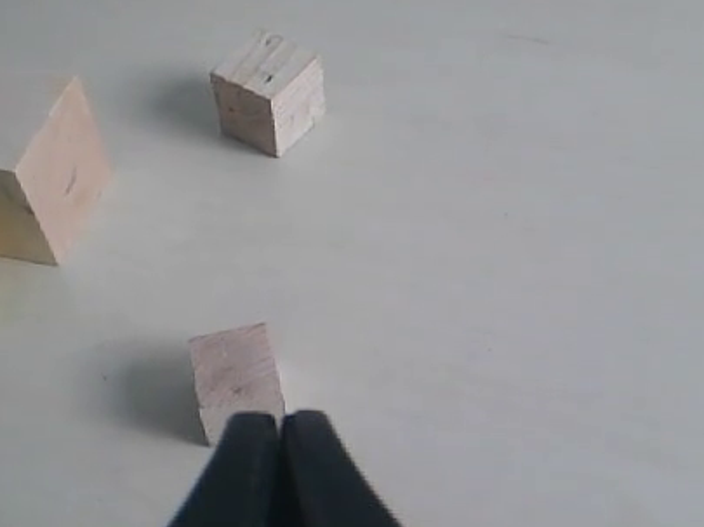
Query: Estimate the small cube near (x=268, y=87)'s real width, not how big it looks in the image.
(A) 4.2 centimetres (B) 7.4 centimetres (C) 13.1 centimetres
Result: (B)
